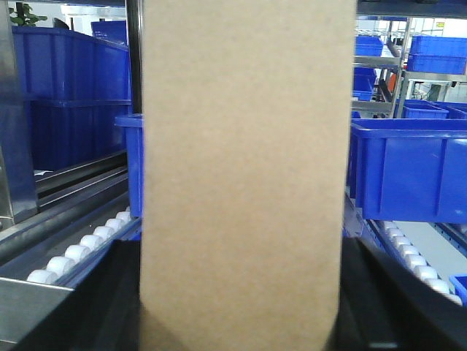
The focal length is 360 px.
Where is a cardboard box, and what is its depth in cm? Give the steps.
Position in the image: (241, 146)
Endpoints: (144, 174), (345, 176)
Apparent size = sqrt((345 - 144)^2 + (176 - 174)^2) = 201 px
True size: about 4.6 cm
Depth = focal length * true size / apparent size = 360 * 4.6 / 201 = 8.2 cm
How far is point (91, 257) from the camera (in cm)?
46.8
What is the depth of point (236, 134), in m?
0.077
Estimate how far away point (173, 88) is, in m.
0.077
